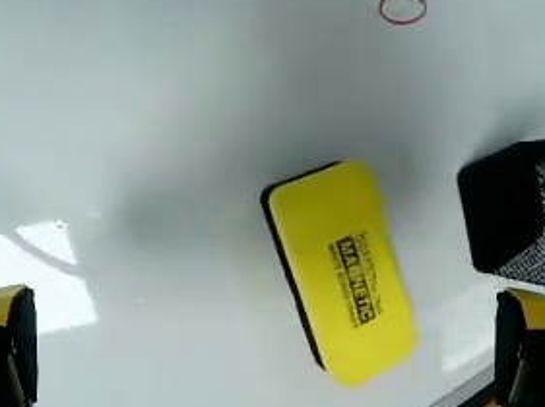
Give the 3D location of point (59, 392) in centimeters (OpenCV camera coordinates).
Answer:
(-10.9, 10.6, 18.0)

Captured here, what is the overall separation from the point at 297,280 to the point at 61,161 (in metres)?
0.123

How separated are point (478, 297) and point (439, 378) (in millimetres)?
60

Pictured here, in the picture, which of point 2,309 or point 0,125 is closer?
point 2,309

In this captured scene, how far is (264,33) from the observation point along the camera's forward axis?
19.7cm

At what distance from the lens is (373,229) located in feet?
0.626

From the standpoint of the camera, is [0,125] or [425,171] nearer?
[0,125]

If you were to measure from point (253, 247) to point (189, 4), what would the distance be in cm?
12.6

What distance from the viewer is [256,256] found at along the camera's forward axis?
0.666 ft

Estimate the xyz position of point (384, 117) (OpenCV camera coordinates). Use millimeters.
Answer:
(63, -46, 218)

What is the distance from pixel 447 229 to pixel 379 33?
124 mm

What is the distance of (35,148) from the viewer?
0.561 ft

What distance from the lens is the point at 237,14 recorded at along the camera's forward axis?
193 mm

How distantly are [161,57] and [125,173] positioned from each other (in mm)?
59

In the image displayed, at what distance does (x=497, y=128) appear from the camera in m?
0.242

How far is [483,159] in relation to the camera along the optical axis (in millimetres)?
236

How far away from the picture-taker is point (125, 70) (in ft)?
0.590

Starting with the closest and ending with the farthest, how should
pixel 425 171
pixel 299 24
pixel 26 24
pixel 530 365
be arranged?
pixel 530 365
pixel 26 24
pixel 299 24
pixel 425 171

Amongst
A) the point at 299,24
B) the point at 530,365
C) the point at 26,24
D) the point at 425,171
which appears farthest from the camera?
the point at 425,171

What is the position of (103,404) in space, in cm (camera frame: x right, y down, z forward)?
(-8.7, 11.1, 18.6)

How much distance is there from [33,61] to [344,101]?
163 millimetres

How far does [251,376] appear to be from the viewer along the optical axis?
0.206 metres
